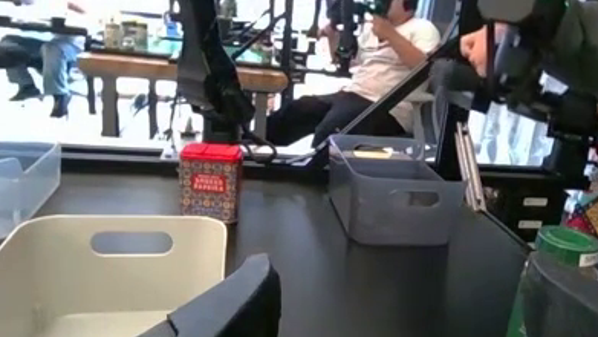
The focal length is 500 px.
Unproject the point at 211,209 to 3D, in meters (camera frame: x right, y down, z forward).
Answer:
(-0.098, 0.047, 0.582)

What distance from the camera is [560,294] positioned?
8.1 cm

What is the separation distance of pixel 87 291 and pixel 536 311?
36.2 cm

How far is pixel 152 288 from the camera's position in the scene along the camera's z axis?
0.39 m

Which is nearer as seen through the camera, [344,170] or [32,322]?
[32,322]

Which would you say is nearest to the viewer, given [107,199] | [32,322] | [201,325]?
[201,325]

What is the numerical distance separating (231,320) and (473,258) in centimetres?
53.5

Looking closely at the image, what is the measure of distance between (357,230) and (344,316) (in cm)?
15.1

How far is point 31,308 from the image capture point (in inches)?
14.21

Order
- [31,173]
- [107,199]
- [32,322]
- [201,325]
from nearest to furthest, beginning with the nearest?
1. [201,325]
2. [32,322]
3. [31,173]
4. [107,199]

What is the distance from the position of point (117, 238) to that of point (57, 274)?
2.85 inches

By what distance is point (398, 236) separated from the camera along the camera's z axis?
568mm

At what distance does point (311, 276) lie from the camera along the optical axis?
48.7 centimetres

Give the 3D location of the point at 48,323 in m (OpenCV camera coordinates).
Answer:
(-0.182, 0.114, 0.375)

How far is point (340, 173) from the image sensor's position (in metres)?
0.62

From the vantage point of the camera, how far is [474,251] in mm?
571

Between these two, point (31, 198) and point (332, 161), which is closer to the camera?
point (31, 198)

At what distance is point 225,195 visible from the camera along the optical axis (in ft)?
1.89

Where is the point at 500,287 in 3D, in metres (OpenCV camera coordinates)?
(0.212, 0.124, 0.494)

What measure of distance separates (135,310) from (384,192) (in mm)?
283

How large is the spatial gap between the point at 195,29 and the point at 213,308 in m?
0.61

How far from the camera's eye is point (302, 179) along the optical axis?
0.75 m

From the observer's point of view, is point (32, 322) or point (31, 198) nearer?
point (32, 322)
